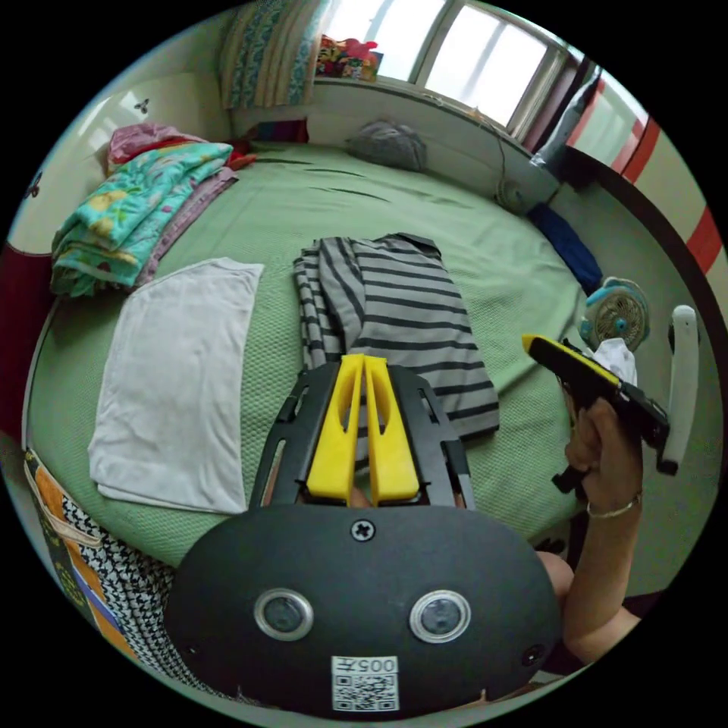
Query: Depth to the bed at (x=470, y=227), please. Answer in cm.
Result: Roughly 65.7 cm.
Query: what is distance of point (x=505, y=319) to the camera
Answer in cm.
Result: 45.0 cm from the camera.
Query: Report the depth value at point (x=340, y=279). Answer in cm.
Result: About 32.6 cm.
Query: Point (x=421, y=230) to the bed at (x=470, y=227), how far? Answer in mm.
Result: They're about 310 mm apart.
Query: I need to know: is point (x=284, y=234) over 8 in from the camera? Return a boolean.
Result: True
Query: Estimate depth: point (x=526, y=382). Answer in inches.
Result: That's 14.7 in.
